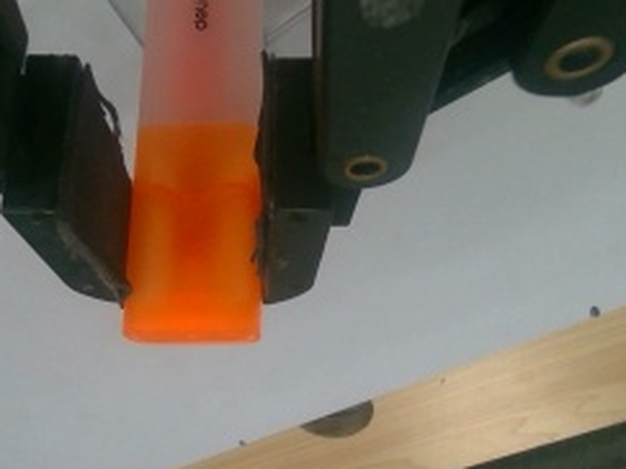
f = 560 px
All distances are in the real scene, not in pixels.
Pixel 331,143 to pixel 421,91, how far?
Roughly 1.3 centimeters.

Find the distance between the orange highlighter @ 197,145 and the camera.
Roughly 9.5 centimeters.

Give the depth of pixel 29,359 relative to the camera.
Roughly 30.0 centimeters.

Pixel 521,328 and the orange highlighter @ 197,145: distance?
Roughly 22.4 centimeters.

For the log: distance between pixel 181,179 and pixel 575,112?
Roughly 17.9 centimeters.

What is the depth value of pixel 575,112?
Roughly 22.3 centimeters.

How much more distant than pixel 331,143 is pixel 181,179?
Roughly 2.4 centimeters.

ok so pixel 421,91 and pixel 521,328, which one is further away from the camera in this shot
Pixel 521,328.

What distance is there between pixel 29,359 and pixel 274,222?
Roughly 27.8 centimeters.

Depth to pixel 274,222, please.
Roughly 8.1 centimeters.

